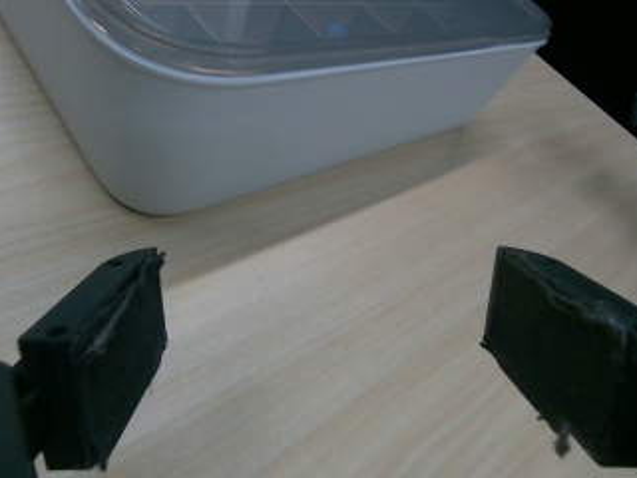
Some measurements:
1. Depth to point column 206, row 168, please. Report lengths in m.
Approximately 0.171 m
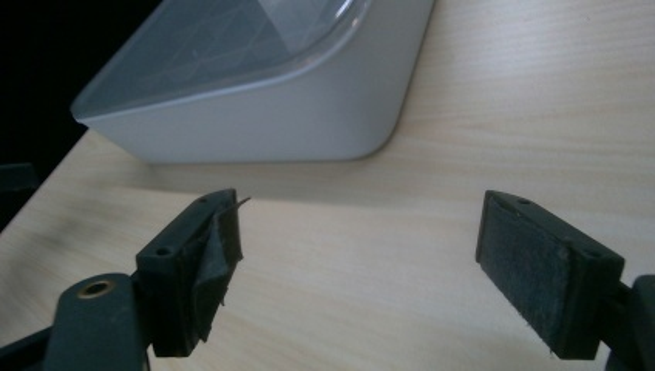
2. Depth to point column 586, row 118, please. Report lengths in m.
Approximately 0.174 m
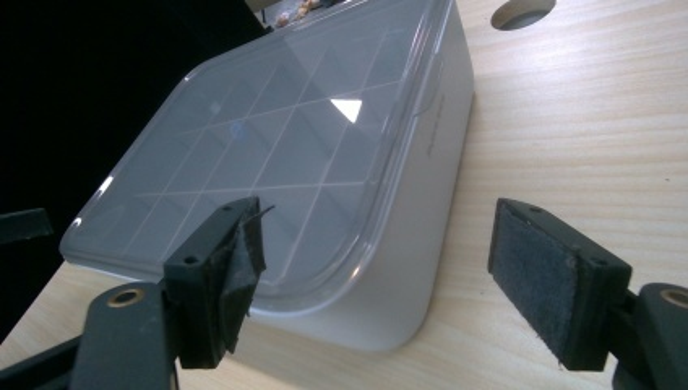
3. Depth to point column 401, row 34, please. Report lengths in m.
Approximately 0.235 m
